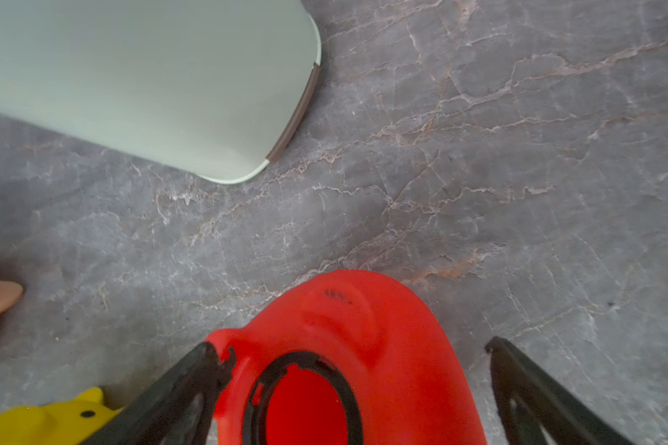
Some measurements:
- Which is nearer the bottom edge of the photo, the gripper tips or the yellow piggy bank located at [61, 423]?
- the yellow piggy bank located at [61, 423]
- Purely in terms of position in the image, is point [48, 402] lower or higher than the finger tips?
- lower
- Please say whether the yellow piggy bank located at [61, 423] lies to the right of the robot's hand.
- no
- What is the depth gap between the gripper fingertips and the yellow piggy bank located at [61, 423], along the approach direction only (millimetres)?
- 27 mm
